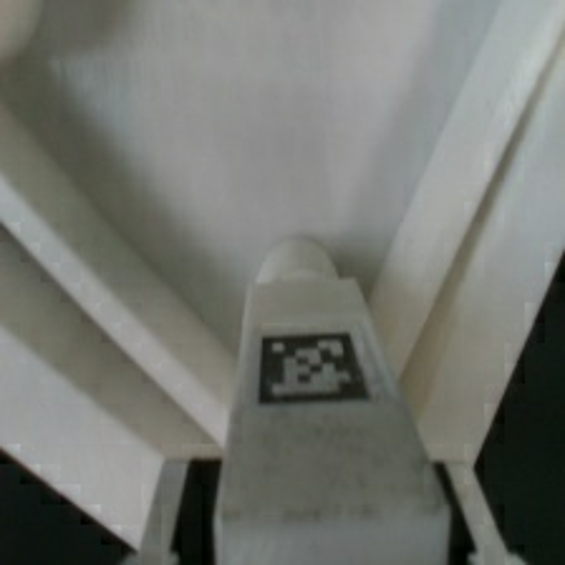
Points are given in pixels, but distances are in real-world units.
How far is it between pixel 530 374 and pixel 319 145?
0.097m

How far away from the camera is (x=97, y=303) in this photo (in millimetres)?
118

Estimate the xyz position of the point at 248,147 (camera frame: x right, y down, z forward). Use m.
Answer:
(-0.013, -0.025, 0.137)

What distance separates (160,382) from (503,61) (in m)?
0.117

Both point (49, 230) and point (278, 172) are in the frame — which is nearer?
point (49, 230)

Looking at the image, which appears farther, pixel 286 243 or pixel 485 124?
pixel 286 243

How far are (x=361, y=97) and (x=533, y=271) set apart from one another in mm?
61

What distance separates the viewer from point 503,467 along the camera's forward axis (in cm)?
16.1

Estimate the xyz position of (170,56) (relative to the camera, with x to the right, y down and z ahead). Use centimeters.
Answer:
(-3.8, -4.1, 13.2)

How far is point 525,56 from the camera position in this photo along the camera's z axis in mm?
110

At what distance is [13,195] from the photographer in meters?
0.115

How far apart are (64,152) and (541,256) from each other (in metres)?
0.152

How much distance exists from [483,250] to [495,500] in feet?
0.249

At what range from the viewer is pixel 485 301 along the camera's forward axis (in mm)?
121

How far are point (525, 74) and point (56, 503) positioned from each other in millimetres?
180

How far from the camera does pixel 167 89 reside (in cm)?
13.3

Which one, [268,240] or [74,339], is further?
[268,240]

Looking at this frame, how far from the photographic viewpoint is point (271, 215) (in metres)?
0.141

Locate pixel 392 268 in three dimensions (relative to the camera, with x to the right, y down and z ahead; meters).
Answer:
(0.037, -0.002, 0.140)

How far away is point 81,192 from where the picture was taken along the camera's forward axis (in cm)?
13.7

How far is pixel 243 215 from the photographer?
141 mm
